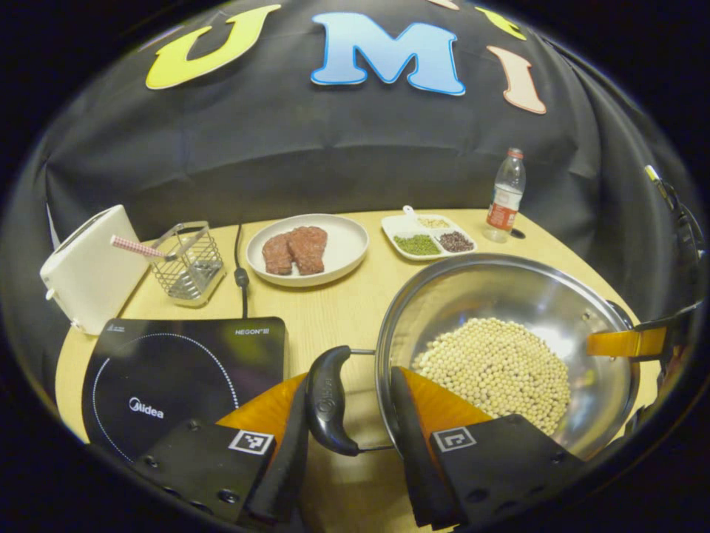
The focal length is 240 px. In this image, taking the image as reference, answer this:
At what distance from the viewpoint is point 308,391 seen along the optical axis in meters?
0.11

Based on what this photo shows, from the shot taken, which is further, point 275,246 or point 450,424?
point 275,246

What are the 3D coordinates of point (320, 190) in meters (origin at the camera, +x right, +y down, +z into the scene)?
(-0.079, -0.200, 0.519)

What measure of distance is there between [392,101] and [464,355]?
0.55m

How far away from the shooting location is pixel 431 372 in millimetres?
192

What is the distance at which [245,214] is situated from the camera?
1.723ft

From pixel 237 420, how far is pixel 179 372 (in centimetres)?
13.5

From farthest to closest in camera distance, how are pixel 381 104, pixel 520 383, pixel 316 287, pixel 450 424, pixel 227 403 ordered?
pixel 381 104
pixel 316 287
pixel 520 383
pixel 227 403
pixel 450 424

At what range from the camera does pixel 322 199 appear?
53.5cm

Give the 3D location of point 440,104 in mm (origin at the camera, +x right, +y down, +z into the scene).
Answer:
(205, -435, 405)

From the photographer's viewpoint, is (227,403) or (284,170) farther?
(284,170)

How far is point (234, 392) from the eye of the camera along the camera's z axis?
14.7 cm

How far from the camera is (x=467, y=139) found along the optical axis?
0.47m

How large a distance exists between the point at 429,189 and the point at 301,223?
332mm

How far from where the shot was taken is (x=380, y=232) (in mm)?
488

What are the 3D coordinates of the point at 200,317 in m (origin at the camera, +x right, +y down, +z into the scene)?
(-0.234, 0.087, 0.296)

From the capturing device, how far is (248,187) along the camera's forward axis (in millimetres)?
480

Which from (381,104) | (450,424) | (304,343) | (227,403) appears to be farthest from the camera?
(381,104)

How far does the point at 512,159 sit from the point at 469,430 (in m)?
0.52

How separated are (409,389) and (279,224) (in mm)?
444

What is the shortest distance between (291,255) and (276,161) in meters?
0.25

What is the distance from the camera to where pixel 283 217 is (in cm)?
54.9
